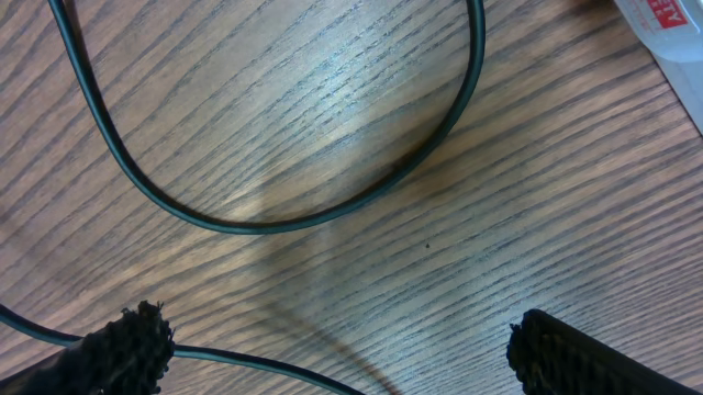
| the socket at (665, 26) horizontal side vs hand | right |
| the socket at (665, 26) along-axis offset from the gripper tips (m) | 0.025 |
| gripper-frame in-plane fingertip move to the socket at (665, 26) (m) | right: 0.078, then up: 0.073 |
